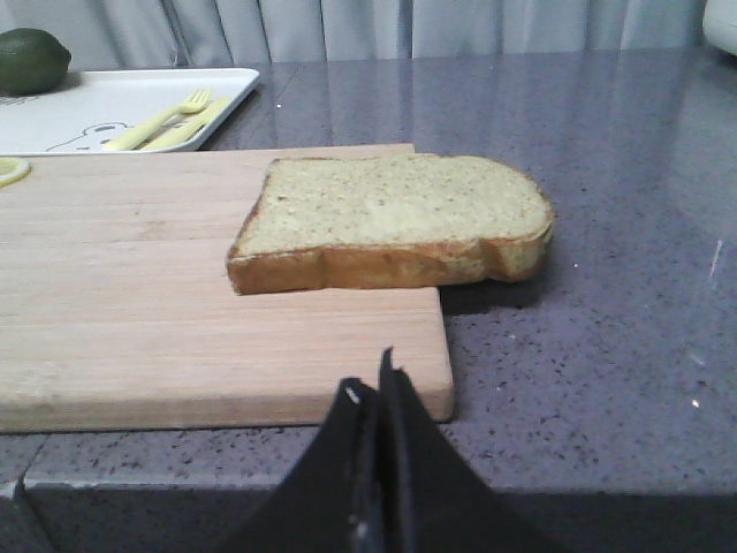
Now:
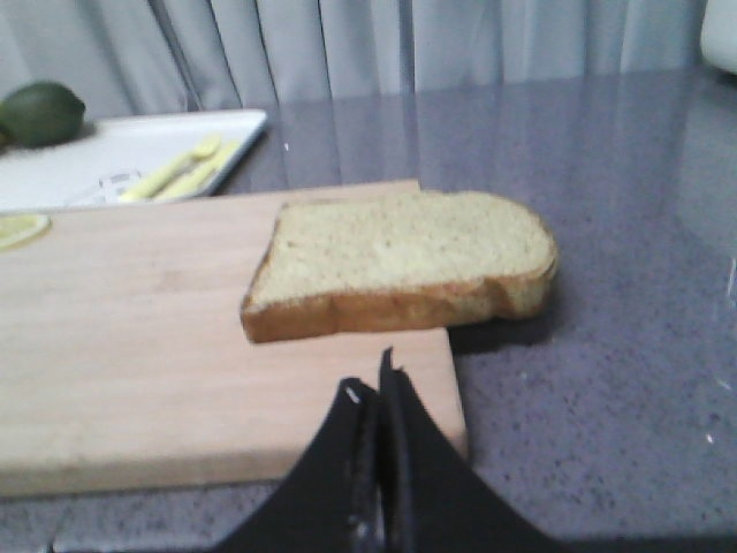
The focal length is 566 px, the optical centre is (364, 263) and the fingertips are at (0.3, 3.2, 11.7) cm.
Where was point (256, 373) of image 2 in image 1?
[240, 322]
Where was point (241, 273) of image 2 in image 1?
[228, 225]
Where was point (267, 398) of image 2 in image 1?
[251, 346]
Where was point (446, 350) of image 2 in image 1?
[436, 309]
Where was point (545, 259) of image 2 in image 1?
[541, 224]
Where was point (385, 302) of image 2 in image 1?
[376, 258]
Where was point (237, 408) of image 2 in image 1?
[220, 355]
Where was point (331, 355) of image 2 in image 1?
[318, 308]
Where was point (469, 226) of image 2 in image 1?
[465, 188]
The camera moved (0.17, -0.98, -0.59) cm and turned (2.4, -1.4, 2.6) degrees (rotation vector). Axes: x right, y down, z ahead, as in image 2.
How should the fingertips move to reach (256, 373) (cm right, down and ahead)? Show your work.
Match in image 1: (240, 322)
Lens distortion: small
With the camera's turn undone = (240, 322) rotated by (-2.4, 1.4, -2.6) degrees = (257, 351)
Shift in y = 351 − 373 = -22 px
Pixels from centre = 351 − 263 = 88 px
Depth = (focal length × move down − pixels from centre × move ahead) / shift = (566 × (-0.98) − 88 × (-0.59)) / (-22) = (-554.68 − (-51.92)) / (-22) = -502.76 / (-22) = 22.9 cm
Right of the camera = (x − centre x) × depth / focal length = (256 − 364) × 22.9 / 566 = -4.4 cm
Down from the camera = (y − centre y) × depth / focal length = (373 − 263) × 22.9 / 566 = 4.5 cm
Offset = (right, down, depth) − fingertips = (-4.4, 4.5, 22.9) − (0.3, 3.2, 11.7) = (-4.7, 1.3, 11.2) cm
If I closed now, would that point be between the fingertips? no
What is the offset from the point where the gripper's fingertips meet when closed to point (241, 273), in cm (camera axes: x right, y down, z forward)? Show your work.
Match in image 1: (228, 225)
Lens distortion: small
With the camera's turn undone = (228, 225) rotated by (-2.4, 1.4, -2.6) degrees = (242, 255)
Shift in y = 255 − 273 = -18 px
Pixels from centre = 255 − 263 = -8 px
Depth = (focal length × move down − pixels from centre × move ahead) / shift = (566 × (-0.98) − (-8) × (-0.59)) / (-18) = (-554.68 − 4.72) / (-18) = -559.4 / (-18) = 31.1 cm
Right of the camera = (x − centre x) × depth / focal length = (241 − 364) × 31.1 / 566 = -6.8 cm
Down from the camera = (y − centre y) × depth / focal length = (273 − 263) × 31.1 / 566 = 0.5 cm
Offset = (right, down, depth) − fingertips = (-6.8, 0.5, 31.1) − (0.3, 3.2, 11.7) = (-7.1, -2.7, 19.4) cm
If I closed now, would that point be between the fingertips? no
